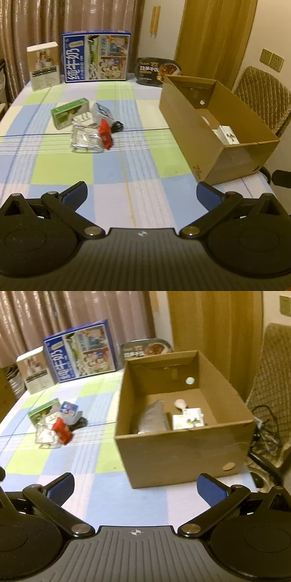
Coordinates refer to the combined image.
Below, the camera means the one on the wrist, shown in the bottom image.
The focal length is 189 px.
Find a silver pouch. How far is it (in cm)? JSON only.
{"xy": [154, 419], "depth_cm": 39.8}
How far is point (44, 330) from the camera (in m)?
1.397
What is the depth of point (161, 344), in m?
0.656
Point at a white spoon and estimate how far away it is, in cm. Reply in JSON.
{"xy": [180, 404], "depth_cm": 49.4}
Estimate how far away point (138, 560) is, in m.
0.043
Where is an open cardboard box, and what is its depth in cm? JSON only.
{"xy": [182, 457], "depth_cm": 28.1}
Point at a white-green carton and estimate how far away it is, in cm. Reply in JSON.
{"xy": [188, 422], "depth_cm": 37.1}
